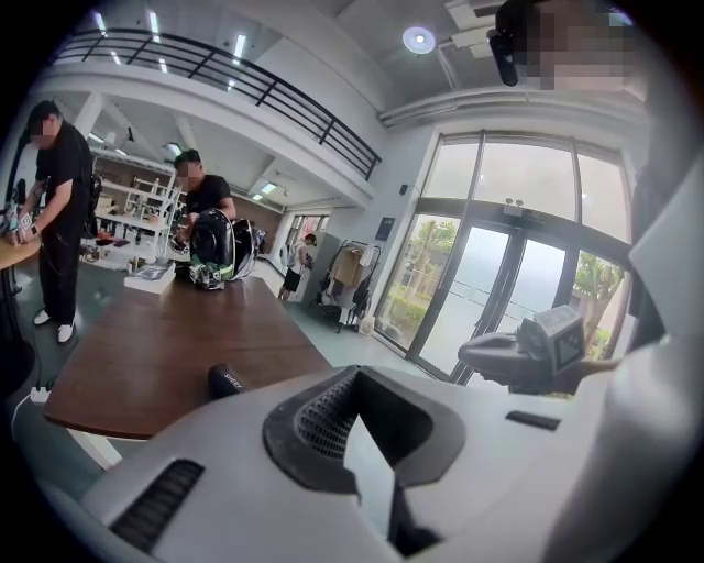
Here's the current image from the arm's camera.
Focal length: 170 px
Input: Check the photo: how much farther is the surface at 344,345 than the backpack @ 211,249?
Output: About 164cm
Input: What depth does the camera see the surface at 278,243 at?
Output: About 571cm
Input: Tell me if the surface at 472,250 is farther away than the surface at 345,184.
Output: No
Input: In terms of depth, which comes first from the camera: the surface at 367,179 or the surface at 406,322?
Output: The surface at 406,322
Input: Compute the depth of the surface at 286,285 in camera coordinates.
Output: About 344cm
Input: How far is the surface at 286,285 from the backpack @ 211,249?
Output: About 280cm
